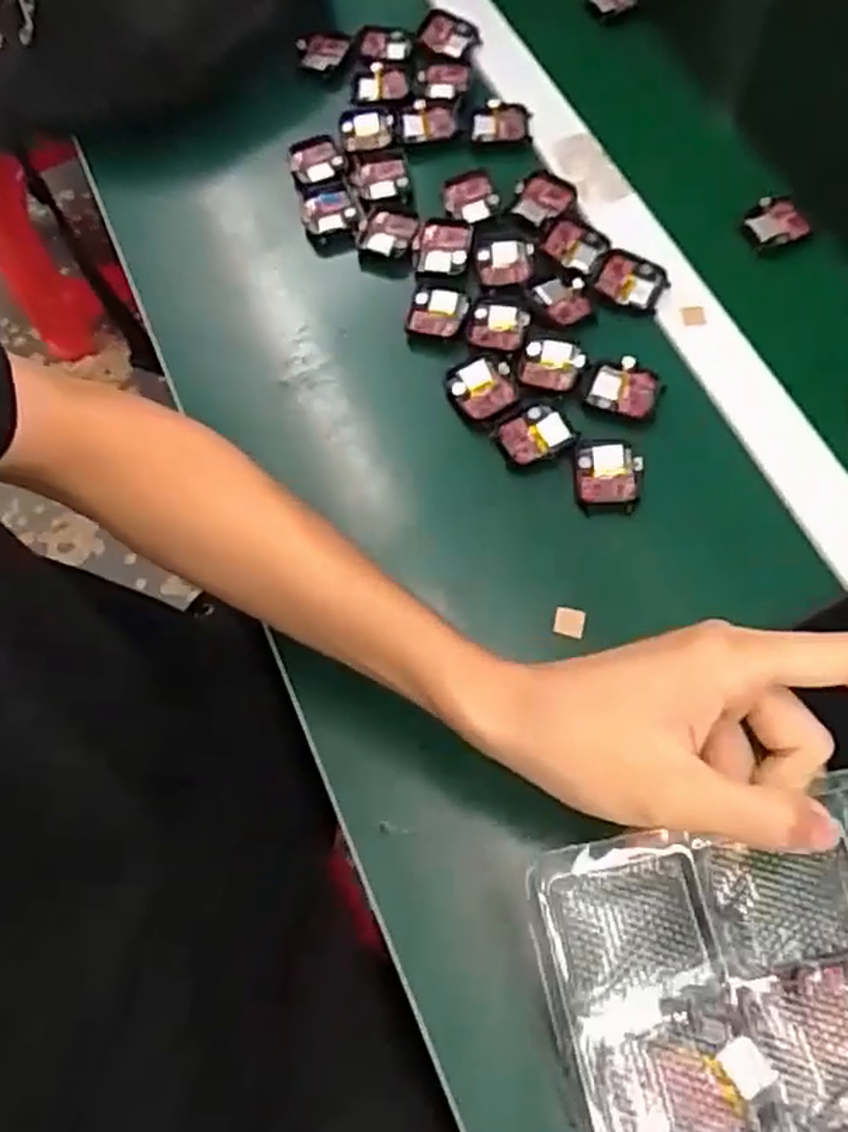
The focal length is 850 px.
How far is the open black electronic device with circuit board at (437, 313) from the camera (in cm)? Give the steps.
Endpoints: (407, 312), (468, 312)
True size ≈ 3.9 cm
Size in the image = 468 - 407 = 61 px
Distance = focal length × true size / size in the image = 850 × 3.9 / 61 = 54.3 cm
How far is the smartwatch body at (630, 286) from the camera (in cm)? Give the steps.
Endpoints: (598, 267), (660, 297)
True size ≈ 4.4 cm
Size in the image = √((660 - 598)² + (297 - 267)²) = 69 px
Distance = focal length × true size / size in the image = 850 × 4.4 / 69 = 54.2 cm
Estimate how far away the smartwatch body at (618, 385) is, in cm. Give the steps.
Endpoints: (589, 376), (659, 399)
True size ≈ 4.4 cm
Size in the image = √((659 - 589)² + (399 - 376)²) = 74 px
Distance = focal length × true size / size in the image = 850 × 4.4 / 74 = 50.5 cm
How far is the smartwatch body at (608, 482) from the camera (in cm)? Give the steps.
Endpoints: (608, 440), (608, 511)
True size ≈ 4.1 cm
Size in the image = 511 - 440 = 71 px
Distance = focal length × true size / size in the image = 850 × 4.1 / 71 = 49.1 cm
